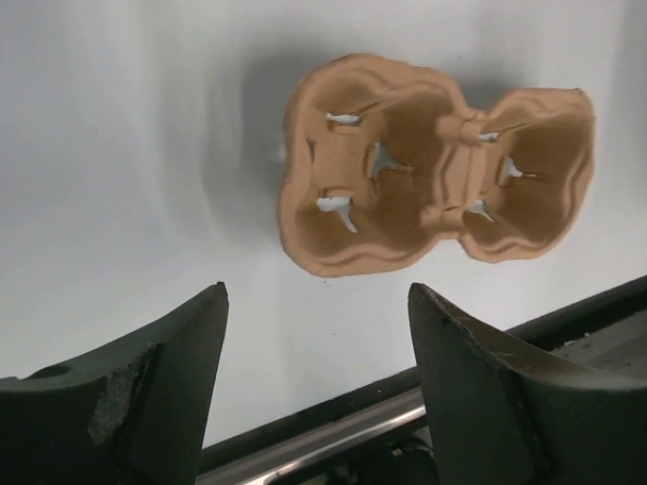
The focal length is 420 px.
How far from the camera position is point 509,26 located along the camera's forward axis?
258 millimetres

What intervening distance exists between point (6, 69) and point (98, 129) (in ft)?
0.121

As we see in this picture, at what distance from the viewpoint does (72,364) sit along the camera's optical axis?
0.082 meters

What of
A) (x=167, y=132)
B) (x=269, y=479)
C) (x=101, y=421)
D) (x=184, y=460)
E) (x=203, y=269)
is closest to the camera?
(x=101, y=421)

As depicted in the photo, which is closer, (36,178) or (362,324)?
(36,178)

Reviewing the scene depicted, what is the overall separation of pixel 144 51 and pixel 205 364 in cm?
14.0

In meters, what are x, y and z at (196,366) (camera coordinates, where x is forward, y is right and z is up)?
(0.111, -0.034, -0.033)

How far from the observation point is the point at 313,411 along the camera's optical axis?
0.950ft

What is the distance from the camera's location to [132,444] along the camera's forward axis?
0.074 m

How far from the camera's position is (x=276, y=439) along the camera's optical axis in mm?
287

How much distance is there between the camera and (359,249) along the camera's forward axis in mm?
210

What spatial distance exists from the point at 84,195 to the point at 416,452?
0.288 m

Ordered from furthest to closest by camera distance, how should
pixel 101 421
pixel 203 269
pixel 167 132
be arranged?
pixel 203 269, pixel 167 132, pixel 101 421

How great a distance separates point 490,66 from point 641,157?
0.649ft

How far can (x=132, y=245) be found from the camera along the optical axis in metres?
0.202

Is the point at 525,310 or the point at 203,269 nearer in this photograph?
the point at 203,269

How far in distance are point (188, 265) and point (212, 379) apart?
0.101 metres

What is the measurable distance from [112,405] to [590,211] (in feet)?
1.265

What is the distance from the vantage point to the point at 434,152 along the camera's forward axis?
0.713 feet

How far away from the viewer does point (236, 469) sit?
0.912ft

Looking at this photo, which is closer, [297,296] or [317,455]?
[297,296]

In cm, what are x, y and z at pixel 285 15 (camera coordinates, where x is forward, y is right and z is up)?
(20.1, -1.8, 11.0)

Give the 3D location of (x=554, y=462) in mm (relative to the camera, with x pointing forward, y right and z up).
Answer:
(61, 34, -32)
